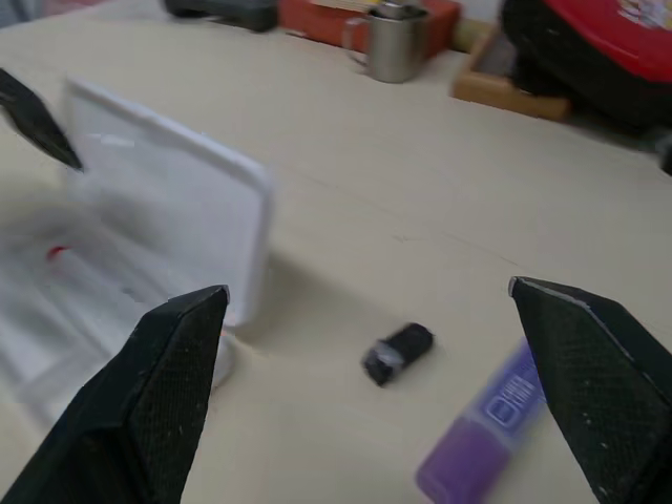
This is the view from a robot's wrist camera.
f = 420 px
depth of the small dark block (centimeters): 21.8
depth of the purple marker (centimeters): 18.8
true length of the small dark block (centimeters): 4.2
